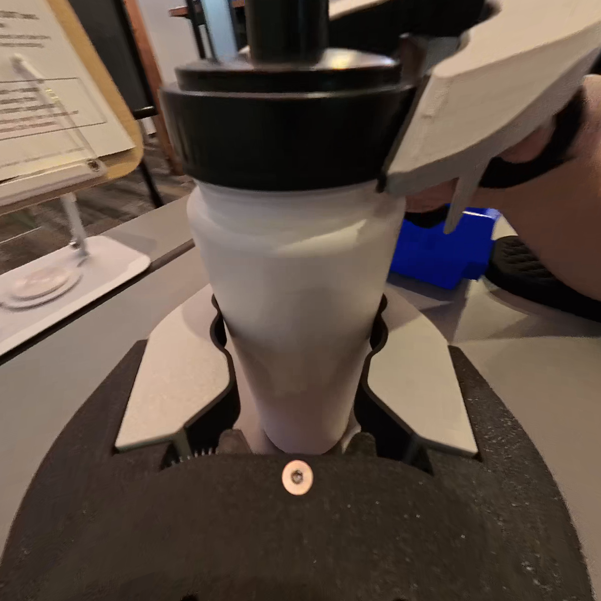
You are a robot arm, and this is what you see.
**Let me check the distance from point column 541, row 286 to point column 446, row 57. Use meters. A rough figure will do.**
About 0.29 meters

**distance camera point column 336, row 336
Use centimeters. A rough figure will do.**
About 9 centimeters

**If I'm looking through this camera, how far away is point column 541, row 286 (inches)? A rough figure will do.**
About 11 inches

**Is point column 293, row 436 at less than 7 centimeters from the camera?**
Nope

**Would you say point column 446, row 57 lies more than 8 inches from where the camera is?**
Nope

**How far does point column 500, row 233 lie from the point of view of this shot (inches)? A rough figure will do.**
About 16 inches

